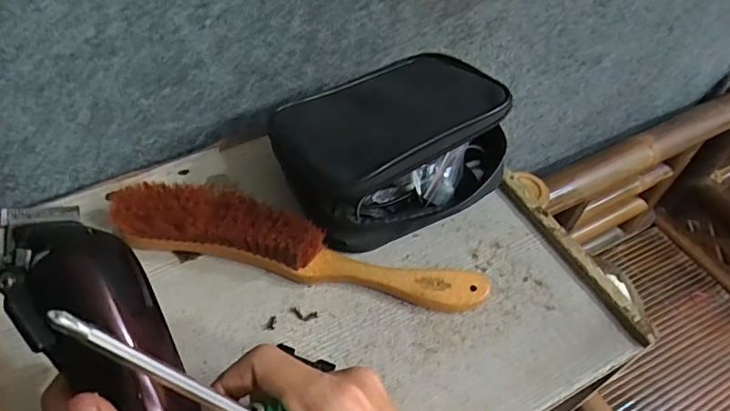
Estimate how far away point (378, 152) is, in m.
0.343
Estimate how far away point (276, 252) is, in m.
0.338
